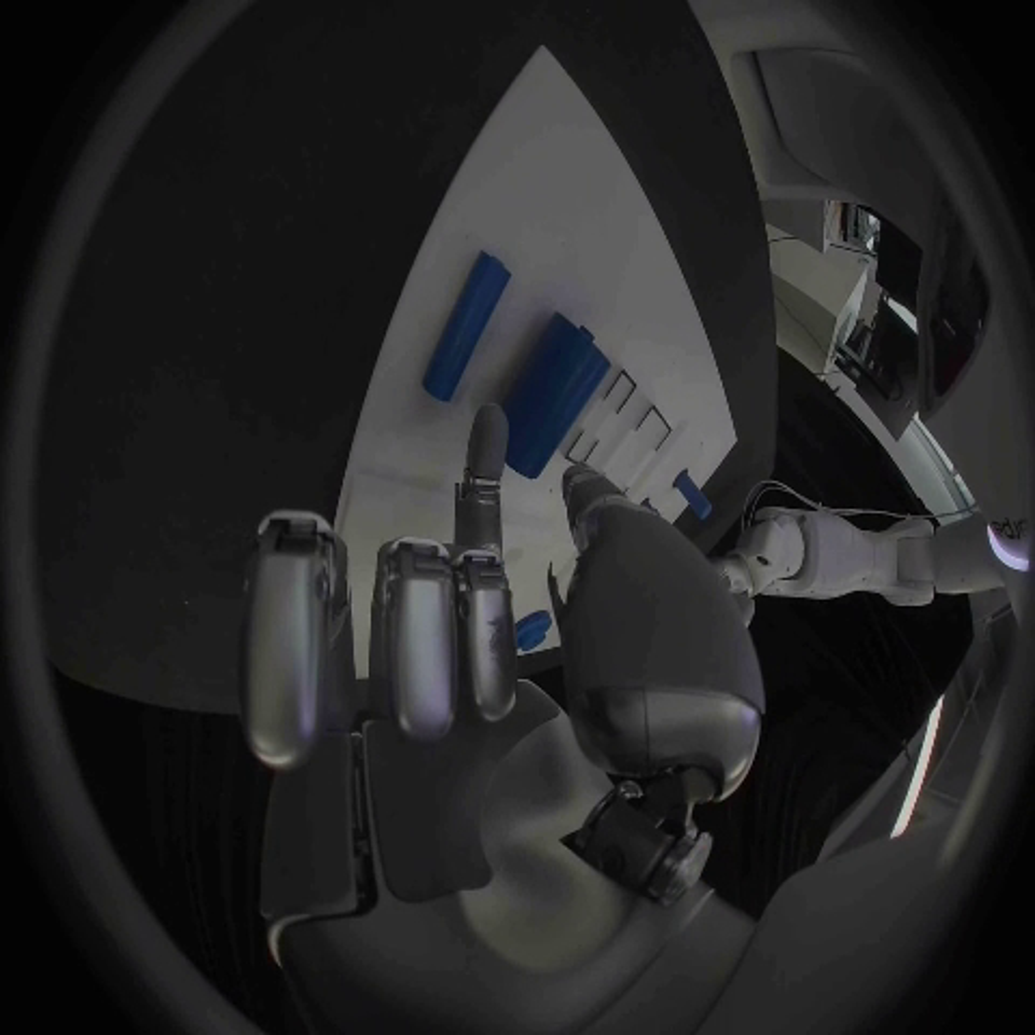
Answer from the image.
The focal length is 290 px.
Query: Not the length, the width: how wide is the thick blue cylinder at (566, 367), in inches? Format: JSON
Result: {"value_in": 1.2}
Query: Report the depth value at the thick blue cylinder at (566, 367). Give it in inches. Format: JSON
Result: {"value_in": 4.7}
